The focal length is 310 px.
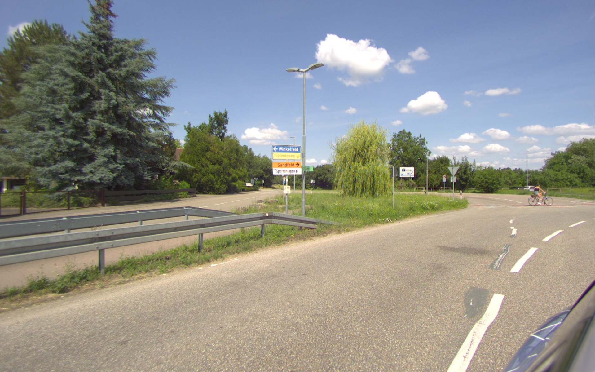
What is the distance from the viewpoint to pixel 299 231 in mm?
8858

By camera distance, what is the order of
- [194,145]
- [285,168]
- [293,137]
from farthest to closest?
[194,145], [293,137], [285,168]

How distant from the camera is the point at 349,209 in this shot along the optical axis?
14.6 meters

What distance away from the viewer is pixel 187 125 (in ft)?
199

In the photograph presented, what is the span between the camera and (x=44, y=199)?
754 inches

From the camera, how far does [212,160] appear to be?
43530mm

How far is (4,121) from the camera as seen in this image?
2637 centimetres

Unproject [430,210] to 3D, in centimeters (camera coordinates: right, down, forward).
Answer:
(809, 157, 1815)

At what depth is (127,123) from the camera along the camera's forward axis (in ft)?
72.8

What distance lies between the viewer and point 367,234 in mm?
9570

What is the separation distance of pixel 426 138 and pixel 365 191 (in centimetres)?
5185

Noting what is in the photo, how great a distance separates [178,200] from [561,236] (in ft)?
82.7

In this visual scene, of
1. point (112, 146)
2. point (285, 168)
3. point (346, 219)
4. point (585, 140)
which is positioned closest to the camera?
point (285, 168)

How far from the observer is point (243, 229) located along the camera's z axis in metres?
8.75

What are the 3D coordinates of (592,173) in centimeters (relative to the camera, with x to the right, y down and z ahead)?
(7142, -217, 7340)

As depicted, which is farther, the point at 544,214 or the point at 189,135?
the point at 189,135

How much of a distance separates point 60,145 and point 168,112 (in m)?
15.2

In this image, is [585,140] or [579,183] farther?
[585,140]

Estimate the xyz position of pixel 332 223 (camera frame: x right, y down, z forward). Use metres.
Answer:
(1.34, 1.39, 10.69)

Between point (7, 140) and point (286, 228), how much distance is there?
31106mm

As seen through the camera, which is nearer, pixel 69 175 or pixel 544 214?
pixel 544 214

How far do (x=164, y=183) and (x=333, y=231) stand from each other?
82.9ft

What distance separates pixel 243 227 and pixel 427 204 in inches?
554
